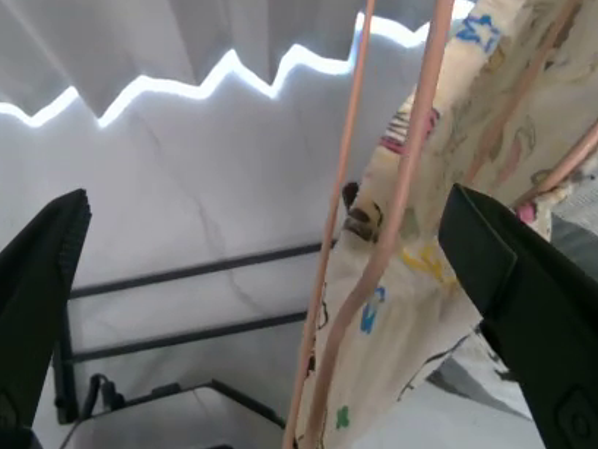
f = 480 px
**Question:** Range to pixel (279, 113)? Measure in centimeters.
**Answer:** approx. 117.4 cm

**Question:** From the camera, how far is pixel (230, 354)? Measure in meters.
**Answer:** approx. 1.043 m

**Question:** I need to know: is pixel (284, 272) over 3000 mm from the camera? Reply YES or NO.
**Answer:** NO

